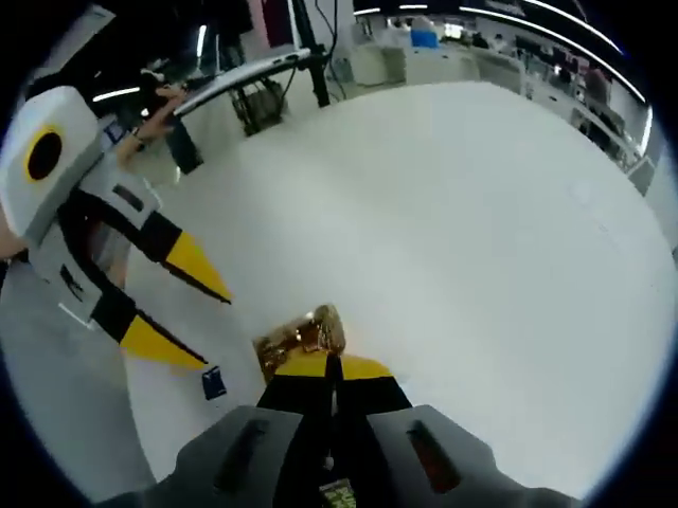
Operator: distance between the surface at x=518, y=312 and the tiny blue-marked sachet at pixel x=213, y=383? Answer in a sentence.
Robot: It comes to 9.1 inches.
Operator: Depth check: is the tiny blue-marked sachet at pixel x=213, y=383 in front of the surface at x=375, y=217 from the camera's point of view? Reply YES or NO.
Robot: YES
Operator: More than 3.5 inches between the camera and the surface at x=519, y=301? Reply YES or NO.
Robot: YES
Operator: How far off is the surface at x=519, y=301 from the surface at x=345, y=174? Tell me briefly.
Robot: Looks like 8.3 inches.
